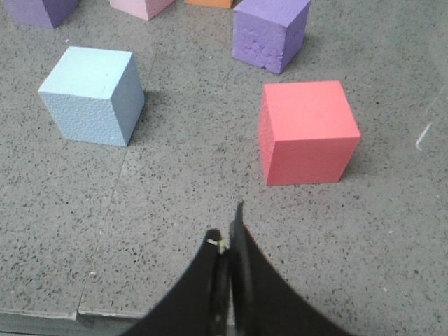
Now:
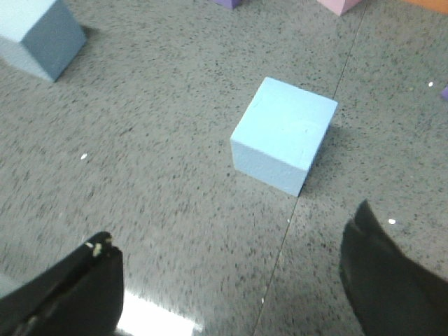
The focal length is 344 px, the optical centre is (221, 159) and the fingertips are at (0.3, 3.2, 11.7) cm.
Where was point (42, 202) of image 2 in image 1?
out of view
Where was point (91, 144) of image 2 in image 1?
out of view
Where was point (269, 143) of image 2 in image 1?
[74, 87]
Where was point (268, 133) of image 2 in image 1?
[73, 81]
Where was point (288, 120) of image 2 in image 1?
[91, 70]
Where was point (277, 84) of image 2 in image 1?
[80, 49]
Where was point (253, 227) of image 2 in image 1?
[87, 178]
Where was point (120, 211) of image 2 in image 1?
out of view
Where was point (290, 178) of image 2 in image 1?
[107, 120]
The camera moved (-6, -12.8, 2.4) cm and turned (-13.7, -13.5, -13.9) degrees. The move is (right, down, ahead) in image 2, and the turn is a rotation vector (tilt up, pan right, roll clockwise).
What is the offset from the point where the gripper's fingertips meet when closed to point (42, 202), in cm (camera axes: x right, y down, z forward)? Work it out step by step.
In image 1: out of view, so can't triangulate
Estimated depth ≈ 30.1 cm
Right of the camera ≈ -15.5 cm
Down from the camera ≈ 3.7 cm
Offset = (right, down, depth) − fingertips = (-15.5, 3.7, 30.1) − (0.3, 3.2, 11.7) = (-15.8, 0.5, 18.4) cm
Between the fingers? no
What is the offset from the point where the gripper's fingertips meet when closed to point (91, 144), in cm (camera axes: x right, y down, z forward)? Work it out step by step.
In image 1: out of view, so can't triangulate
Estimated depth ≈ 32.0 cm
Right of the camera = (x − centre x) × depth / focal length = (91 − 221) × 32.0 / 344 = -12.1 cm
Down from the camera = (y − centre y) × depth / focal length = (144 − 159) × 32.0 / 344 = -1.4 cm
Offset = (right, down, depth) − fingertips = (-12.1, -1.4, 32.0) − (0.3, 3.2, 11.7) = (-12.4, -4.6, 20.3) cm
Between the fingers? no
